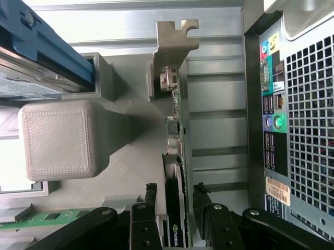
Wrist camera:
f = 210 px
- Depth comparison between the gpu seen at column 176, row 135 and the spot at column 236, row 165: which is farther? Reply in plain English.
- Between the spot at column 236, row 165 and the gpu seen at column 176, row 135, the one that lies farther from the camera is the spot at column 236, row 165.
- Depth to the spot at column 175, row 216, please. No need to be exact. Reply in plain English.
- From the viewpoint of this photo, the spot at column 175, row 216 is 5in away.
- So how far away from us is the spot at column 103, row 166 in this picture? No need to be exact. Reply in plain English.
- The distance from the camera to the spot at column 103, row 166 is 3in.
- Looking at this photo, is the spot at column 327, row 180 or the spot at column 78, row 149 farther from where the picture was taken? Reply in plain English.
- Between the spot at column 327, row 180 and the spot at column 78, row 149, the greater distance from the camera belongs to the spot at column 327, row 180.
- Which of the spot at column 260, row 155 and the spot at column 288, row 59 is at the greater distance from the camera? Reply in plain English.
- Seen from the camera, of the spot at column 260, row 155 and the spot at column 288, row 59 the further one is the spot at column 260, row 155.
